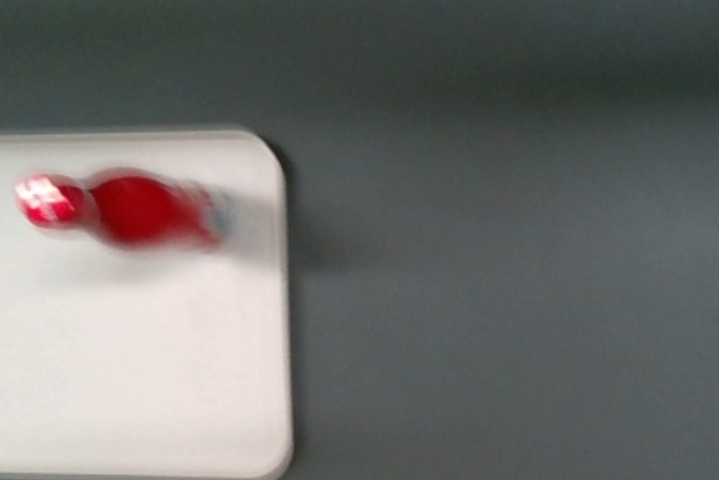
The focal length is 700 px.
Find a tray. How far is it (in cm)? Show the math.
Position in the image: (86, 379)
Edge pixels: (80, 135), (80, 479)
Span in pixels = 479 - 135 = 344 px
Physical span ≈ 27.0 cm
Depth = focal length · physical span / span in pixels = 700 · 27.0 / 344 = 54.9 cm
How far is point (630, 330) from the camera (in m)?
0.521
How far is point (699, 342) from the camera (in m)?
0.519
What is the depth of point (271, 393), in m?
0.544
